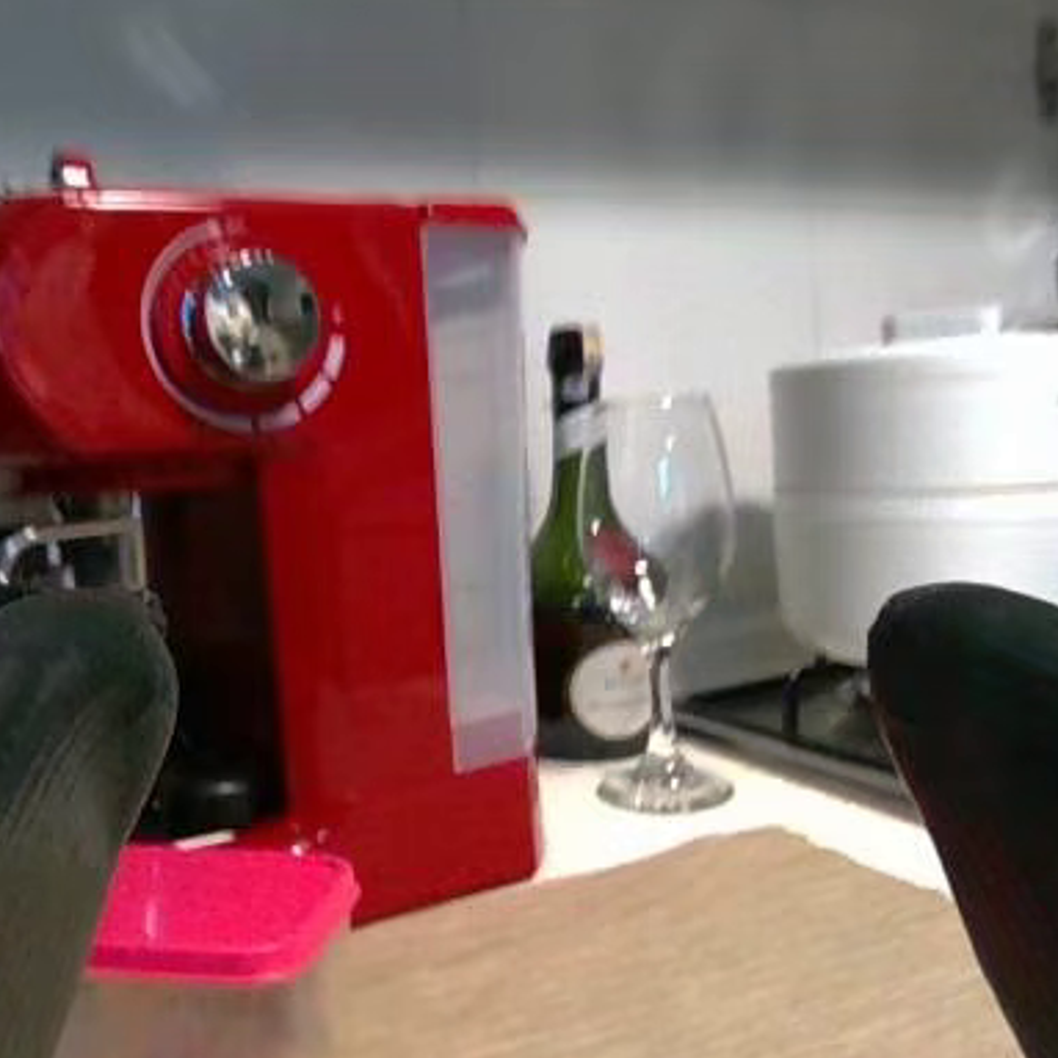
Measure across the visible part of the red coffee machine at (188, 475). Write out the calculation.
True size ~ 24.0 cm
Edges: (181, 194), (198, 829)
Size in pixels = sqrt((198 - 181)**2 + (829 - 194)**2) = 635 px
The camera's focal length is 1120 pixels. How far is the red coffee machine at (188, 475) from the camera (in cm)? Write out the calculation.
Distance from the camera = focal length * true size / size in pixels = 1120 * 24.0 / 635 = 42.3 cm
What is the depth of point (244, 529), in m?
0.435
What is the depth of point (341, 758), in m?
0.437
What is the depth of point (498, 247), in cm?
47.0
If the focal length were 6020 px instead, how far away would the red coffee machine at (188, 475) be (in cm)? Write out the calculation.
Distance from the camera = focal length * true size / size in pixels = 6020 * 24.0 / 635 = 227.5 cm
